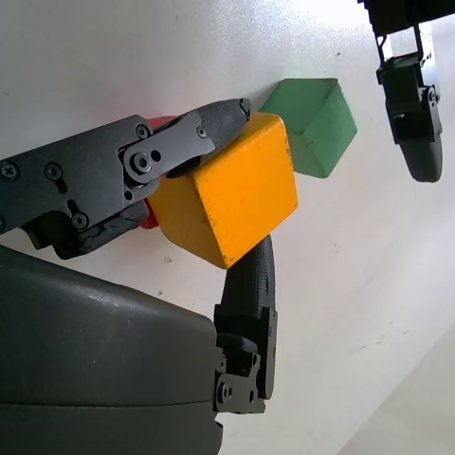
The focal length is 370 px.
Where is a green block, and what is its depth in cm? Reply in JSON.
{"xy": [313, 109], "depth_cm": 24.1}
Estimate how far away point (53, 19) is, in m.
0.17
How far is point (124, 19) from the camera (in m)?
0.19
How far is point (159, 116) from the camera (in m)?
0.22
